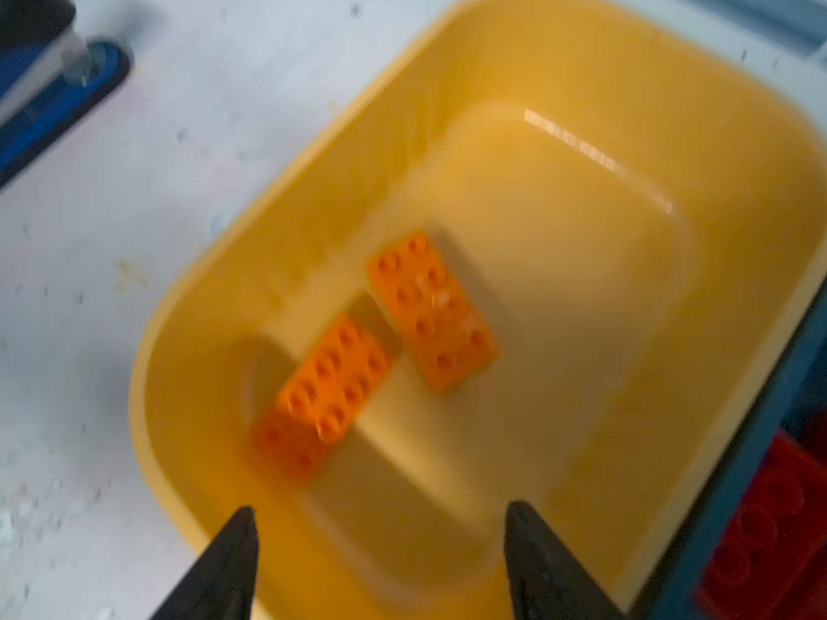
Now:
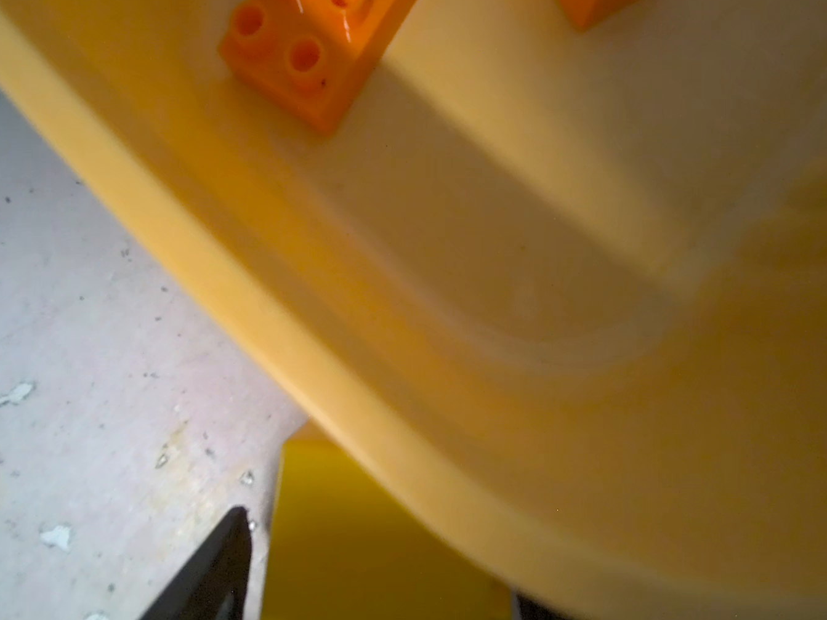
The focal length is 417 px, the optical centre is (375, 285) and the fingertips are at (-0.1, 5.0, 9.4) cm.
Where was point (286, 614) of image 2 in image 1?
out of view
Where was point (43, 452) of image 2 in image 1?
out of view
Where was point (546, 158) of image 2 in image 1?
[423, 466]
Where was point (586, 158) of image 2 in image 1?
[444, 466]
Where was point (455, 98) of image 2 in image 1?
[379, 436]
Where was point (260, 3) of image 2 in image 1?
[281, 426]
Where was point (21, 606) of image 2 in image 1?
out of view
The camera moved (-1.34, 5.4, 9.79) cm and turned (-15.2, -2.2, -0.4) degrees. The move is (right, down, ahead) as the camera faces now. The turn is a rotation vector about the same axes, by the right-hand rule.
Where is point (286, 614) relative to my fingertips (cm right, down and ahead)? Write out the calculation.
In image 1: out of view, so can't triangulate
Depth by eye ≈ 7.8 cm
Right of the camera ≈ -1.7 cm
Down from the camera ≈ 5.8 cm
Offset = (right, down, depth) - fingertips = (-1.7, 5.8, 7.8) - (-0.1, 5.0, 9.4) = (-1.6, 0.8, -1.6) cm
Would closing now pinch that exact spot? yes
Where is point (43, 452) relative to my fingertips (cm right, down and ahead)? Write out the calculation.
In image 1: out of view, so can't triangulate
Depth by eye ≈ 11.2 cm
Right of the camera ≈ -9.0 cm
Down from the camera ≈ 4.2 cm
Offset = (right, down, depth) - fingertips = (-9.0, 4.2, 11.2) - (-0.1, 5.0, 9.4) = (-8.9, -0.8, 1.8) cm
Would closing now pinch that exact spot? no
